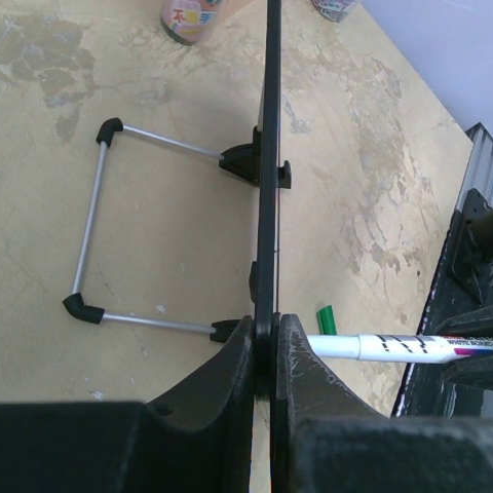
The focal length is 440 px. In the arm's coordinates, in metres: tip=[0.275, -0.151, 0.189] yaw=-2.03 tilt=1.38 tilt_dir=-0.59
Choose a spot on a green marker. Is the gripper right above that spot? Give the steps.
Green marker: pixel (325, 313)
Going straight down, the gripper lands at: (119, 403)
Gap right in the image ≈ 0.165 m
Gap up in the image ≈ 0.096 m
Image right, in the arm's axes = (cos(yaw), sin(yaw)) = (cos(-2.03), sin(-2.03)) = (-0.443, -0.896)
Image up, in the arm's axes = (-sin(yaw), cos(yaw)) = (0.896, -0.443)
Move = gap right × image right + gap up × image up = 0.165 × (-0.443, -0.896) + 0.096 × (0.896, -0.443) = (0.013, -0.190) m
New position = tip + move = (0.275, -0.151) + (0.013, -0.190) = (0.288, -0.341) m
Distance to move = √(0.013² + (-0.190)²) = 0.190 m
Lined up (within 0.02 m)? 0.190 ≥ 0.02, so no
